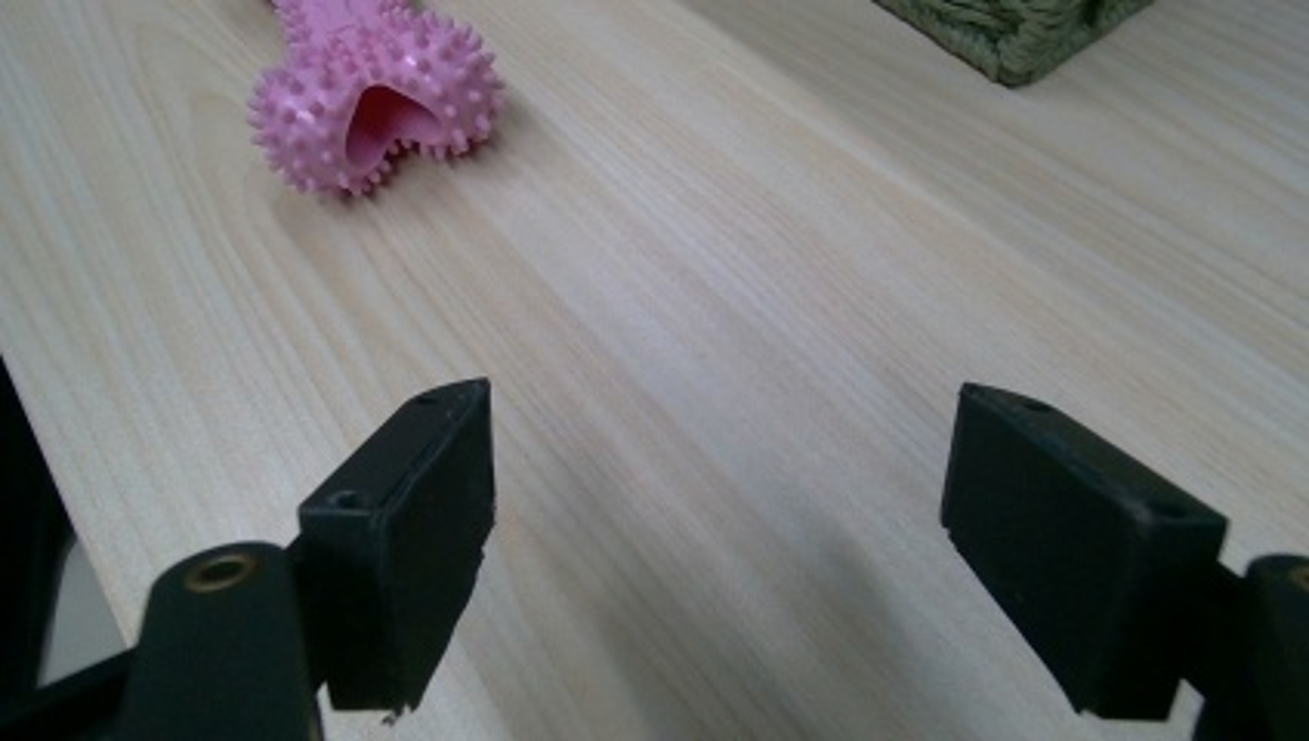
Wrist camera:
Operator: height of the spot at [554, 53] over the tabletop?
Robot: 0.0 inches.
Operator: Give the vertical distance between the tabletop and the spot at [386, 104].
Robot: 0.7 inches.
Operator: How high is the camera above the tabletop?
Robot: 5.1 inches.
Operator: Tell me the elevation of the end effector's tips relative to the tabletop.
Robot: 1.0 inches.
